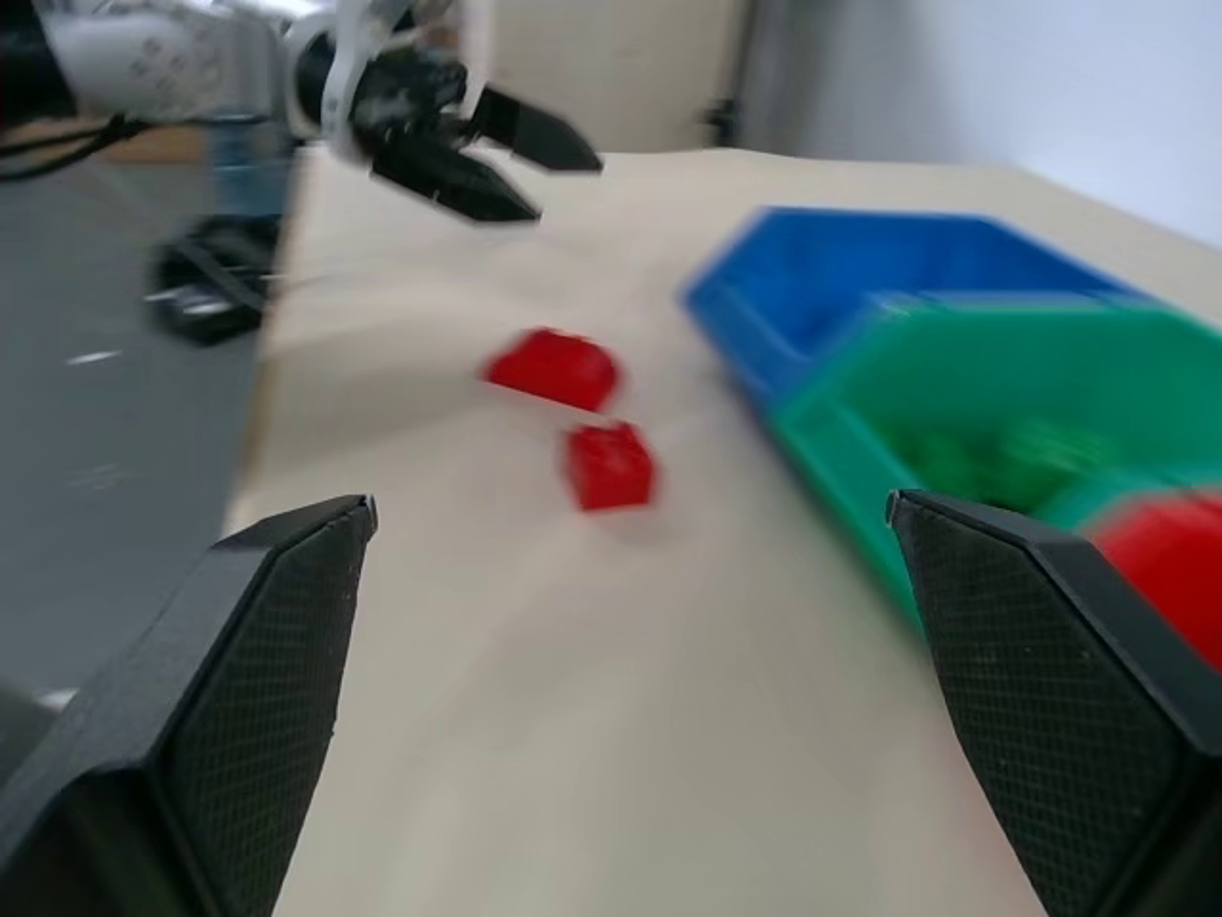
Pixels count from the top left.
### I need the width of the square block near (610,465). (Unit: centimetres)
3.6 cm

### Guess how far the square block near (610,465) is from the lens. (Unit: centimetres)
28.7 cm

